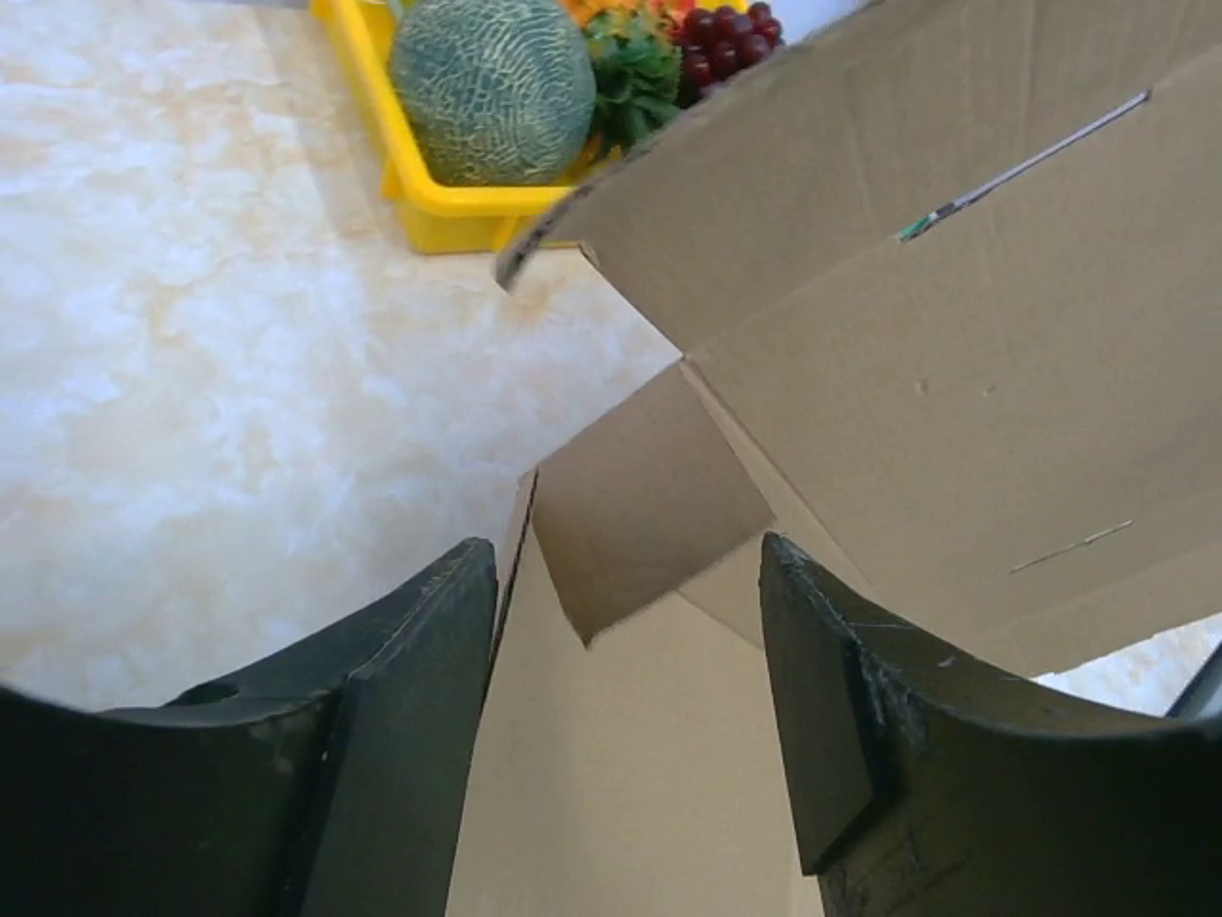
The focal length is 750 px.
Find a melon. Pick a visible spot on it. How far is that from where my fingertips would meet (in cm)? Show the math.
Where the fingertips would meet: pixel (625, 556), depth: about 14.9 cm
Melon: pixel (489, 77), depth: about 38.7 cm
Ahead = object depth - fingertip depth = 38.7 - 14.9 = 23.8 cm
Right of the fingertips: about -6.9 cm
Down from the fingertips: about -21.9 cm
Distance = sqrt(ahead^2 + right^2 + down^2) = sqrt(23.8^2 + (-6.9)^2 + (-21.9)^2) = 33.1 cm
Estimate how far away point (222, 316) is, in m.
0.374
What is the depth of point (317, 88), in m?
0.468
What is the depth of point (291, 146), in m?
0.440
